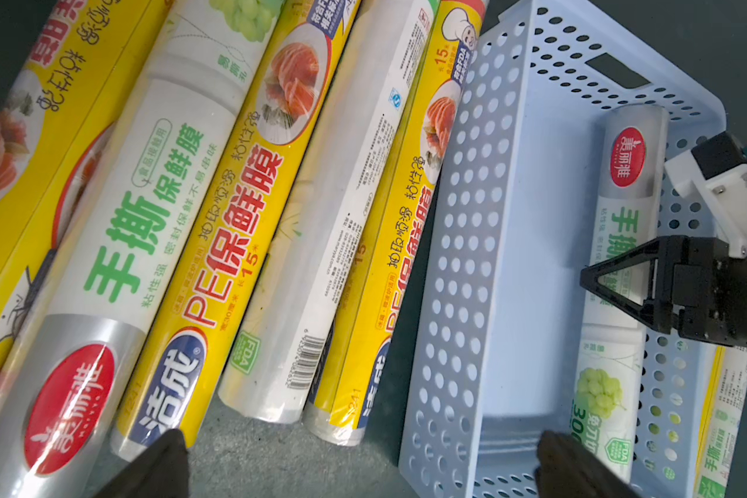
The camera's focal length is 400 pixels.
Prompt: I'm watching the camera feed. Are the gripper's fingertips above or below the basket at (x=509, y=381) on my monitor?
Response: below

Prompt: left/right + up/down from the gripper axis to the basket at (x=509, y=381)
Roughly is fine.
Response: right: 0.12m, down: 0.18m

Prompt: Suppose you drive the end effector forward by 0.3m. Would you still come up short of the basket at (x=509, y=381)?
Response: nope

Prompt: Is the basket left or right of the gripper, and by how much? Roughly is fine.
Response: right: 0.12m

